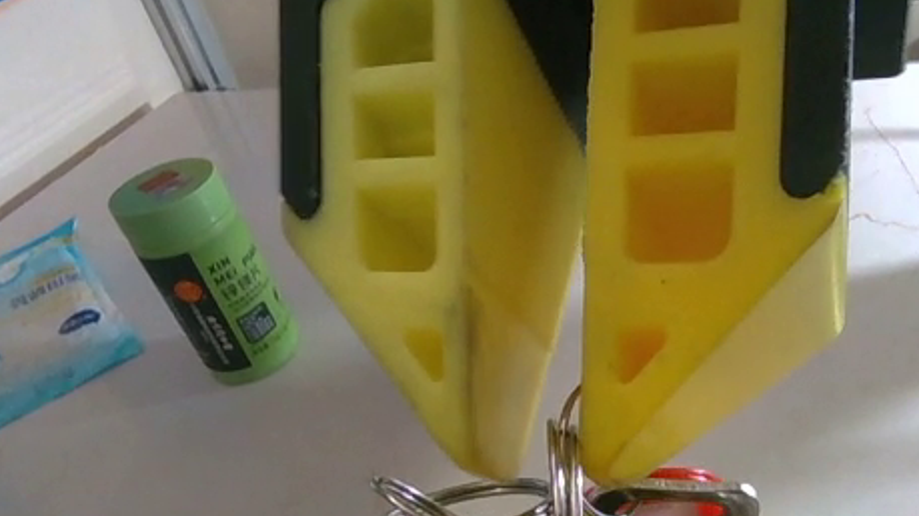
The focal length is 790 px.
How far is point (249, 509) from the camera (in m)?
0.337
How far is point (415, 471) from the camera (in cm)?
33.9
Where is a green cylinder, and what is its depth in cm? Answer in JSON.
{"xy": [179, 217], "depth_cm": 34.5}
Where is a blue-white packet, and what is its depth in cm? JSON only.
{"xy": [37, 327], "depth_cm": 45.5}
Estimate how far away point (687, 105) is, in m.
0.083
